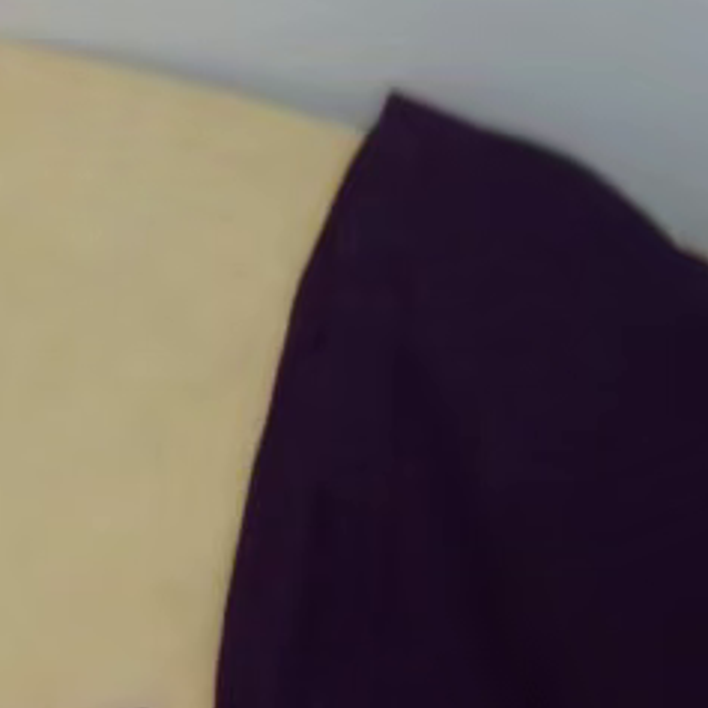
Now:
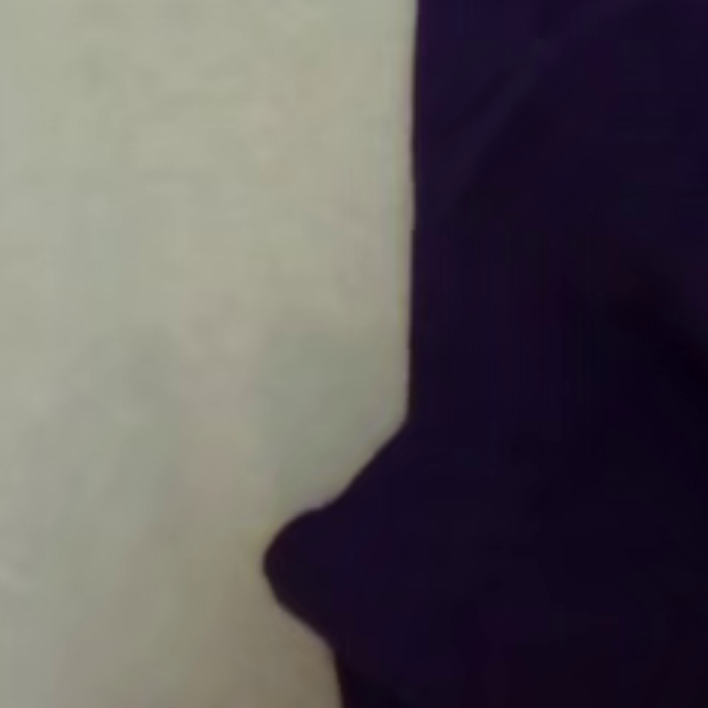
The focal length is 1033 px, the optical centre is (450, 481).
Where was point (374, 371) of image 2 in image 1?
out of view
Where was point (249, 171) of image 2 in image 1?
out of view
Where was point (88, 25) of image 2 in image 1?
out of view
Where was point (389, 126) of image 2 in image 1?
out of view
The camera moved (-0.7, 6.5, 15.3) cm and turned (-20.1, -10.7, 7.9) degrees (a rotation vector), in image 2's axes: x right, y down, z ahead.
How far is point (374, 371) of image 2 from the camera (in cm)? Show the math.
Same point in image 1: out of view, so can't triangulate
Estimated depth ≈ 14.0 cm
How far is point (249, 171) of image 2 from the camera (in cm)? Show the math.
Same point in image 1: out of view, so can't triangulate
Estimated depth ≈ 14.2 cm
